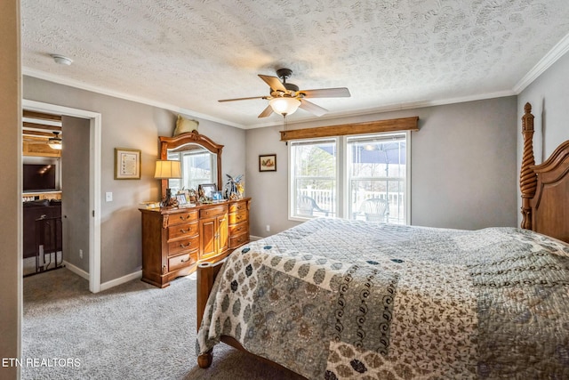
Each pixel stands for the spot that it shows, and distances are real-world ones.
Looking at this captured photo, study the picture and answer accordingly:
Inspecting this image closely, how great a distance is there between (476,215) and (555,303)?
262cm

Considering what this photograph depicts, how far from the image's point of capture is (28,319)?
7.72 feet

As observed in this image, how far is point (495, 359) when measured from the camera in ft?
3.36

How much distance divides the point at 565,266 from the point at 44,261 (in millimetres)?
5724

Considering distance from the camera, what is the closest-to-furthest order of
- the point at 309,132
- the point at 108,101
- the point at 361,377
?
1. the point at 361,377
2. the point at 108,101
3. the point at 309,132

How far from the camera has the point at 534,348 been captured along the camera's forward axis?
0.98 meters

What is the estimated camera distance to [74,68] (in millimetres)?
2443

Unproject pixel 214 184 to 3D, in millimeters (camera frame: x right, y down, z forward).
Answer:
(-1264, -97, 4426)

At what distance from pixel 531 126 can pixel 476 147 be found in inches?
43.0

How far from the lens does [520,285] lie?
120cm

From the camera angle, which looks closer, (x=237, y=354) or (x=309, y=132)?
(x=237, y=354)

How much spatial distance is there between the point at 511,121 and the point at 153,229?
189 inches

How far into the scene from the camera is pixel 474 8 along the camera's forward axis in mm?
1561

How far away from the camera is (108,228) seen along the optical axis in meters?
3.09

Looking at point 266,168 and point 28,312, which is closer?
point 28,312

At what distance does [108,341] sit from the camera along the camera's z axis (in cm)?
208

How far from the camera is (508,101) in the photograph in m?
3.09

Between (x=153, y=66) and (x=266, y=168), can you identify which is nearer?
(x=153, y=66)

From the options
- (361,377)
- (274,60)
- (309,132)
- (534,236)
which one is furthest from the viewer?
(309,132)

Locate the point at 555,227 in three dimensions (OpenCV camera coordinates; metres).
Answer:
(2.01, 0.28, 1.82)

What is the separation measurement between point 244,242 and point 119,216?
83.5 inches

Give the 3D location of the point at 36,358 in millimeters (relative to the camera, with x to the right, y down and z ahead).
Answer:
(-1910, 1297, 1886)

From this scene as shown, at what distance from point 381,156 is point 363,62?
1.92 m
